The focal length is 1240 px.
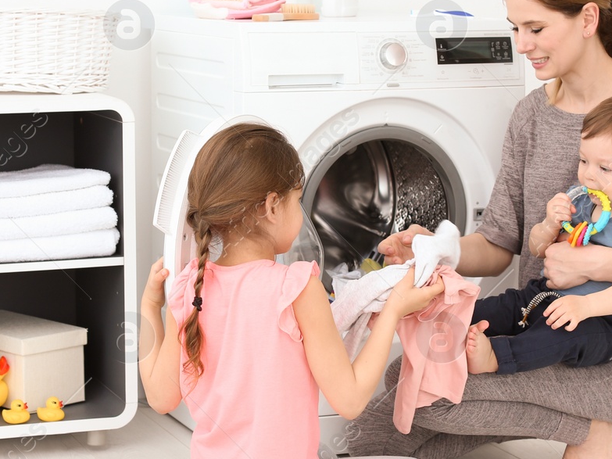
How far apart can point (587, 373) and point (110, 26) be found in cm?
131

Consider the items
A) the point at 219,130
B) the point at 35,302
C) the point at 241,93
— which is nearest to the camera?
the point at 219,130

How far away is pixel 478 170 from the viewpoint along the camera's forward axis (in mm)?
2534

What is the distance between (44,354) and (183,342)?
2.17 ft

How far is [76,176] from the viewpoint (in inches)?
96.4

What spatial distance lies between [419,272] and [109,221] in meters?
0.71

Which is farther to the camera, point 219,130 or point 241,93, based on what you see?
point 241,93

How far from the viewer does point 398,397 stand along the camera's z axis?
2188 millimetres

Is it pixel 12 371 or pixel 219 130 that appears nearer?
pixel 219 130

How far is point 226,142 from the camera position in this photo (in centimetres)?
186

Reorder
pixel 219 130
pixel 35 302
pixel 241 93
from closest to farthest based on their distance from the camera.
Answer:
1. pixel 219 130
2. pixel 241 93
3. pixel 35 302

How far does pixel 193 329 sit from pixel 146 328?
0.41 ft

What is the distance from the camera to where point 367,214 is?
269cm

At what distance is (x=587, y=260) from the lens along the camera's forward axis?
7.16 ft

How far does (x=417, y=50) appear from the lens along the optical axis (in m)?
2.46

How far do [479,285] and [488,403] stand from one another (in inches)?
12.4

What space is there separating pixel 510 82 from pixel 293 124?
0.51m

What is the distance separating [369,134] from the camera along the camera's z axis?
2.42 metres

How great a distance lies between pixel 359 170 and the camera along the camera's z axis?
2.70 m

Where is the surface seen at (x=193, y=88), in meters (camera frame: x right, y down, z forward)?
(-0.23, -0.29, 2.57)

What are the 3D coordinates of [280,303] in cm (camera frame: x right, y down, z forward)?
(-4, 11, 187)

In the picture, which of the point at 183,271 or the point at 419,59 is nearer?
the point at 183,271

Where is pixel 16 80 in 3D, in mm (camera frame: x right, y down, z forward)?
(-568, -293, 2407)
